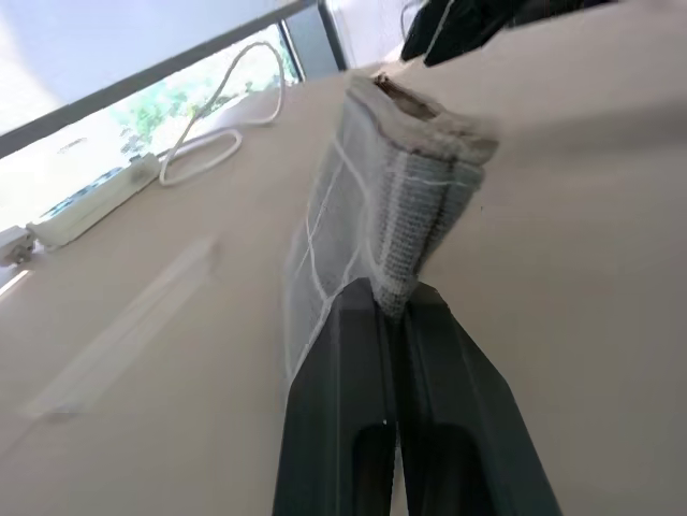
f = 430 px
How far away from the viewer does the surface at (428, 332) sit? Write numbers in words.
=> seven centimetres
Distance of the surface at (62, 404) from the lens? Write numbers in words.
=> twenty-five centimetres
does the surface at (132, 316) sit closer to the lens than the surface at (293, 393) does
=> no
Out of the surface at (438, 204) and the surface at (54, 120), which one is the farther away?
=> the surface at (54, 120)
